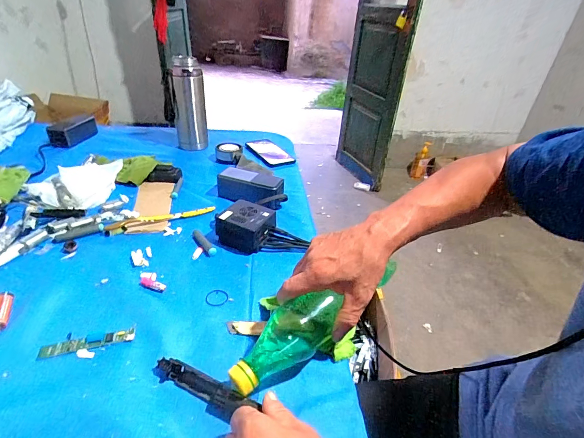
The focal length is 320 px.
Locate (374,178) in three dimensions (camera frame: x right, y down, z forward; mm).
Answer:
(519, -252, 2010)

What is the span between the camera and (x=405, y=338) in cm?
113.0

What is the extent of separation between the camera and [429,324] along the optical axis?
1.190 metres

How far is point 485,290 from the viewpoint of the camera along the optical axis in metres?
1.367

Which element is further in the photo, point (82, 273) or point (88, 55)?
point (88, 55)

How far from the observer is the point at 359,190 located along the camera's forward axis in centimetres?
194.3

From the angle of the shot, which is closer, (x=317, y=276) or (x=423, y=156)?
(x=317, y=276)

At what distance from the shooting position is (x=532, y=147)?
359 millimetres

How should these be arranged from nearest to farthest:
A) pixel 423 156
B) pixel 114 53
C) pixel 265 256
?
pixel 265 256, pixel 114 53, pixel 423 156

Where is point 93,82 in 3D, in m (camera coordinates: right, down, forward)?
(-1.098, -0.755, 1.767)

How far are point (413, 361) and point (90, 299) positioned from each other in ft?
3.292

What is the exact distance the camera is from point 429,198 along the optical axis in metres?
0.377

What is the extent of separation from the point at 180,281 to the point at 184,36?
1.785 metres

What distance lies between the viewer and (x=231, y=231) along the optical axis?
0.512 metres

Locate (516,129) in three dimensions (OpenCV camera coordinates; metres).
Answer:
(1.497, -0.594, 2.126)

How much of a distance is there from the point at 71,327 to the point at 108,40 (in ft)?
6.306

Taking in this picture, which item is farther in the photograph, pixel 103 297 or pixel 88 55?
pixel 88 55

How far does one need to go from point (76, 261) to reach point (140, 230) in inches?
4.01

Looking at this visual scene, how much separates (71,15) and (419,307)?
7.264 feet

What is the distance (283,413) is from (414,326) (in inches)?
40.84

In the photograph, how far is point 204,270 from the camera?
476mm

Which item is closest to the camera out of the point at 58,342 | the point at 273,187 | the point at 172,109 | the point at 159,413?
the point at 159,413

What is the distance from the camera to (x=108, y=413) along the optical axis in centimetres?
29.7
